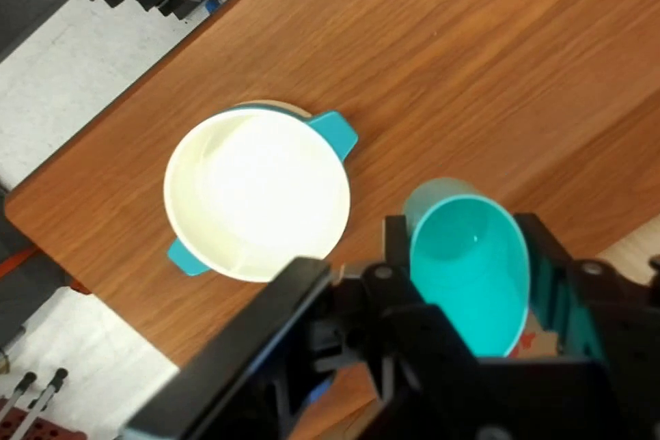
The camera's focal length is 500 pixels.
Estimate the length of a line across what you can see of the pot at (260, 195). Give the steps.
Physical span ≈ 12.3 cm
Edges: (163, 180), (350, 201)
Span in the image = √((350 − 163)² + (201 − 180)²) = 188 px
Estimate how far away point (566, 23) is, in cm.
36.7
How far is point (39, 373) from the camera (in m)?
1.32
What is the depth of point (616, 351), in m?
0.09
